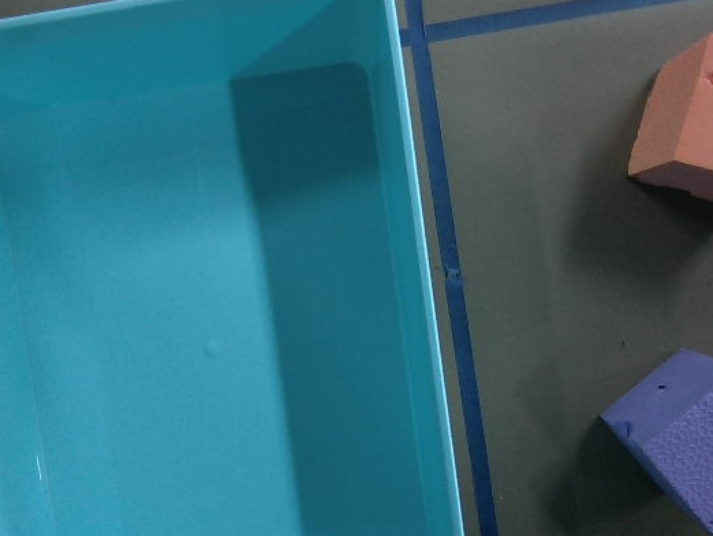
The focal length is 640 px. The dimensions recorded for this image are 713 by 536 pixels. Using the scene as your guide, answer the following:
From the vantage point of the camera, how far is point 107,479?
14.50 inches

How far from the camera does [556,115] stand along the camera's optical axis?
358 millimetres

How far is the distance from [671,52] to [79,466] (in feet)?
1.346

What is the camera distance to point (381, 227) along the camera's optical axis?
0.361 meters

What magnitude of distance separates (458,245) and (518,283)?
0.040 metres

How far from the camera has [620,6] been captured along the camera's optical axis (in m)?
0.356

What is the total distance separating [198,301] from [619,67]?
26.9 centimetres

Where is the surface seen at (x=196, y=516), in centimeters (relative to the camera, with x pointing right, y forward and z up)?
(-9.4, 36.8, -14.6)

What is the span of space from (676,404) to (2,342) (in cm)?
36.0

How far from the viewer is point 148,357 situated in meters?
0.366

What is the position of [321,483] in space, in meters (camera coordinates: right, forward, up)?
(-0.020, 0.366, -0.125)

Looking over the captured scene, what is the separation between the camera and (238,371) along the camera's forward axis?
365mm

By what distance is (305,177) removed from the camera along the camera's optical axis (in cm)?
36.1

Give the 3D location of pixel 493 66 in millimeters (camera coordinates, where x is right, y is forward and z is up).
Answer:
(76, 358, 112)

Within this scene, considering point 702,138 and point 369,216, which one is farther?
point 369,216

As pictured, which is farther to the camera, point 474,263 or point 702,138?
point 474,263

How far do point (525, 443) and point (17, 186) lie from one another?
328 mm

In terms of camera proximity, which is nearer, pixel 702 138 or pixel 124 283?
pixel 702 138

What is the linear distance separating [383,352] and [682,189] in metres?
0.188

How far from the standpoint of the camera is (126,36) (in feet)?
0.931

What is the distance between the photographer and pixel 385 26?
10.38 inches
